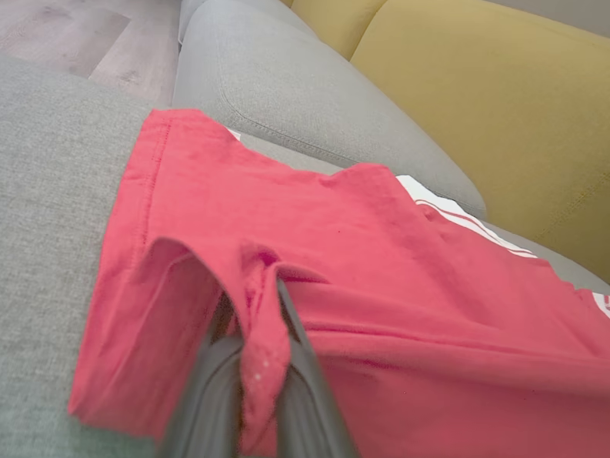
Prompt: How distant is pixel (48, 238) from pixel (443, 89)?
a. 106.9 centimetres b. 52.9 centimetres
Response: a.

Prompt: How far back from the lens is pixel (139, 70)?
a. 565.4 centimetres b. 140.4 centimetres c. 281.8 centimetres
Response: b.

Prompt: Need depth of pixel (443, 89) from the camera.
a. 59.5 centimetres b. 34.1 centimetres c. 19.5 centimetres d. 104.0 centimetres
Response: d.

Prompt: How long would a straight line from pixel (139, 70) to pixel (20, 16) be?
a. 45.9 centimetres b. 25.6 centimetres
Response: a.

